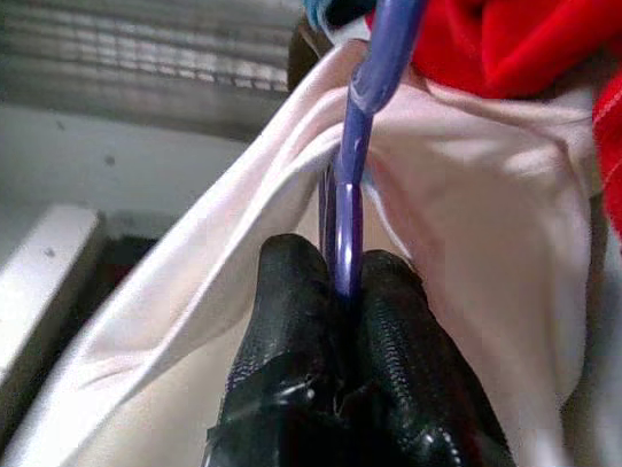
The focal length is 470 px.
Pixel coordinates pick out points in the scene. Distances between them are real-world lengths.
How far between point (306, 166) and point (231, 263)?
1.10 inches

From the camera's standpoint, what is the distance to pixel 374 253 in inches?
3.57

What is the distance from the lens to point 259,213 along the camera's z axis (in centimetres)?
10.6

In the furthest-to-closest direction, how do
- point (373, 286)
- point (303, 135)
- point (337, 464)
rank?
1. point (303, 135)
2. point (373, 286)
3. point (337, 464)

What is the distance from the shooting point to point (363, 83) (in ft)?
0.23

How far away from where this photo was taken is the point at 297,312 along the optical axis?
0.07 m

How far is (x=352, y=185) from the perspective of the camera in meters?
0.09

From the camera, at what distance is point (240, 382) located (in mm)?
62

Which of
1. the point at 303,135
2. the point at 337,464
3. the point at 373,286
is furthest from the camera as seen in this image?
the point at 303,135

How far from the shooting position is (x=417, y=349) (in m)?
0.07

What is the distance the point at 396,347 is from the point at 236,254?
0.05 meters

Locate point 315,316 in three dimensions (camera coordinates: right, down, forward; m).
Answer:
(0.000, 0.012, 0.066)

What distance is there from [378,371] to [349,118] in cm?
4.3

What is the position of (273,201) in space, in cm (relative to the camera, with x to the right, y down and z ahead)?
(-0.9, -0.7, 10.6)

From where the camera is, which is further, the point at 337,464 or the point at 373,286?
the point at 373,286

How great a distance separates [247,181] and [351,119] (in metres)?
0.05

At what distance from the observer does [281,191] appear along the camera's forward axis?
105 millimetres

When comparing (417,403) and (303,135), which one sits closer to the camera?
(417,403)

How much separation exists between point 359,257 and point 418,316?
14mm

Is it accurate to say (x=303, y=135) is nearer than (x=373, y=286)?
No

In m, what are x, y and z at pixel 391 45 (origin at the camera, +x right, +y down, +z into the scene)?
(0.011, -0.027, 0.065)

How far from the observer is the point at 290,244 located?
8.7 cm

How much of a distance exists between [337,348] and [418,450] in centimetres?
1.6
